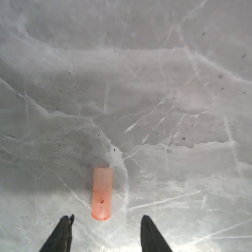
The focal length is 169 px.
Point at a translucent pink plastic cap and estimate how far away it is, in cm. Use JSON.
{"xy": [101, 194], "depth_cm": 13.0}
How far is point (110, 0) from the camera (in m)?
0.150
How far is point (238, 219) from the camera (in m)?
0.145
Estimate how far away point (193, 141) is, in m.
0.146
